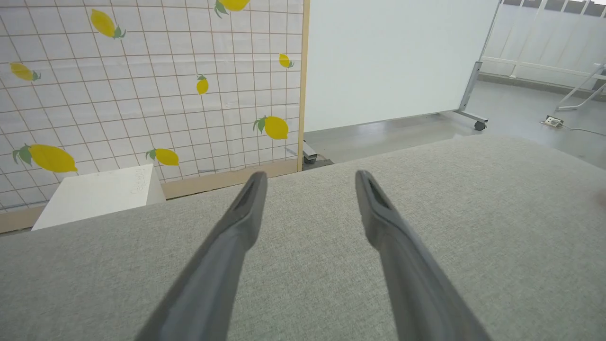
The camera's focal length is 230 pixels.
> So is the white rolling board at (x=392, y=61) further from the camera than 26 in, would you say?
yes
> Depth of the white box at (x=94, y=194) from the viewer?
The white box at (x=94, y=194) sits about 54.8 cm away.
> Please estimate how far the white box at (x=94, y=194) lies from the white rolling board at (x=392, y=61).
Close to 117.3 cm.
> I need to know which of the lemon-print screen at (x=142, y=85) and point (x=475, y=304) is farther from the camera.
The lemon-print screen at (x=142, y=85), it's more distant.
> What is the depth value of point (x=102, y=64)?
The depth is 50.7 cm.
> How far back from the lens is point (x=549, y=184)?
Point (x=549, y=184) sits about 28.5 cm away.
